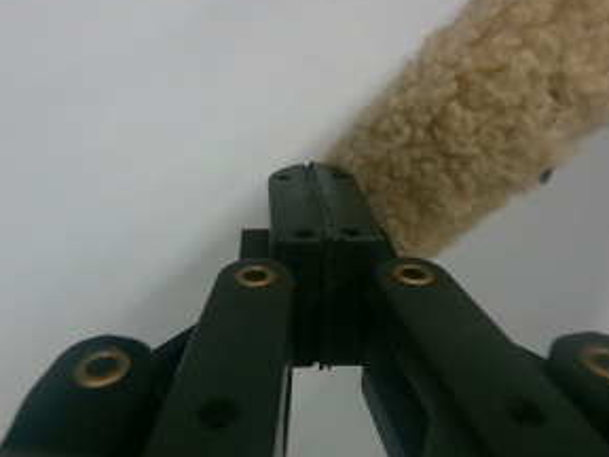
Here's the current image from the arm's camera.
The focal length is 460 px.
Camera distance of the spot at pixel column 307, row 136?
It's roughly 202 millimeters from the lens.
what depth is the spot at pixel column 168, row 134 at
Around 190 millimeters.
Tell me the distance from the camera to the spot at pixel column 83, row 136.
Estimated at 181 millimeters.
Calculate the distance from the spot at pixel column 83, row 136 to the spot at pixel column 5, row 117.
My estimate is 34 millimeters.
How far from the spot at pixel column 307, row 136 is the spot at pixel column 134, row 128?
Looks like 74 millimeters.
